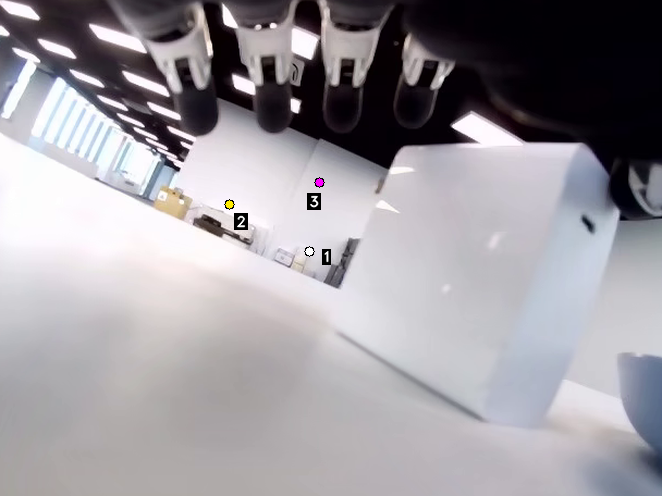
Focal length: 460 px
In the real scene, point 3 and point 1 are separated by 0.96m, point to point.
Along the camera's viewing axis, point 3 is 6.17m out.
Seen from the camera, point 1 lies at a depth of 6.25m.
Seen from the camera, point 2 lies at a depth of 6.18m.
